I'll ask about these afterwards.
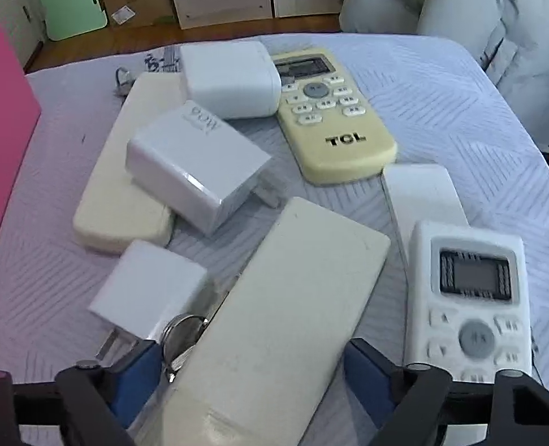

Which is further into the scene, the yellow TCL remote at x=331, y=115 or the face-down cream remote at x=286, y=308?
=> yellow TCL remote
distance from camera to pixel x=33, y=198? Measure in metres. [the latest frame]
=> 0.236
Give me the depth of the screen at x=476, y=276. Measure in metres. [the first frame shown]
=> 0.162
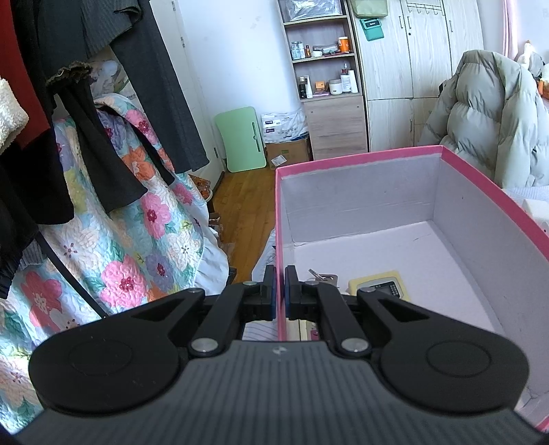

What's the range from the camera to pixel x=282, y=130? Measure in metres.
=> 2.034
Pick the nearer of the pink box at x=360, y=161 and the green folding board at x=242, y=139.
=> pink box
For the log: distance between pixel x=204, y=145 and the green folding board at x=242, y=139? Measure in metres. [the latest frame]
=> 0.360
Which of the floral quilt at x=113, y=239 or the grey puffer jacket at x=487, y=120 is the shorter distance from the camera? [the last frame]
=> floral quilt
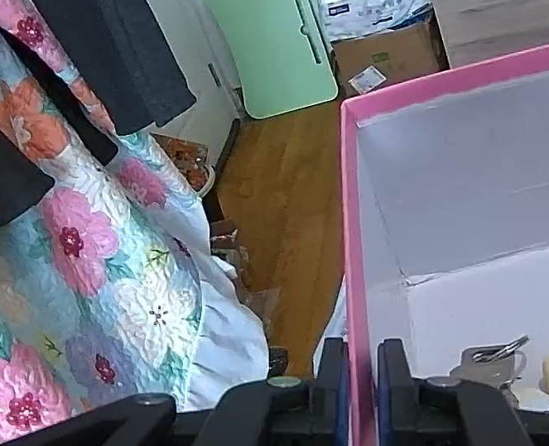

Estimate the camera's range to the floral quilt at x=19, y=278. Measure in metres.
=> 0.808
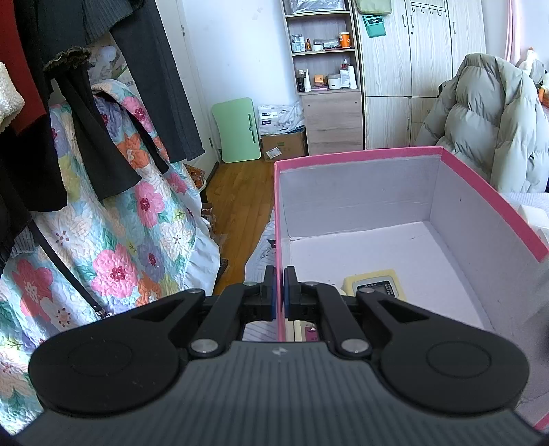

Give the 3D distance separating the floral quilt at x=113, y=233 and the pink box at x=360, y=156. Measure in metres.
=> 0.629
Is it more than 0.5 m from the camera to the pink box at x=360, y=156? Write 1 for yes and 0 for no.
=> 0
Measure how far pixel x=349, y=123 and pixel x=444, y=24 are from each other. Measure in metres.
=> 1.162
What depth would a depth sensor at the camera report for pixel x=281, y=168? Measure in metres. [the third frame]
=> 2.074
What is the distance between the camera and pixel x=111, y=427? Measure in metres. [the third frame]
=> 0.083
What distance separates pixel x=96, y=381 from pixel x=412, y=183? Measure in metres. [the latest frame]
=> 0.319
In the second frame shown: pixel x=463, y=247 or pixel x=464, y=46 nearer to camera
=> pixel x=463, y=247
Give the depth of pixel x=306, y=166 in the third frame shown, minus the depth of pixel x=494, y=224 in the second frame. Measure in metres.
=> 1.842
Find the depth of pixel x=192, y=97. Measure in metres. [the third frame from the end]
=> 1.894
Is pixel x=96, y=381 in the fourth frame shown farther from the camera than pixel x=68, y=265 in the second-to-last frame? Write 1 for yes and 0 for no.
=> 0
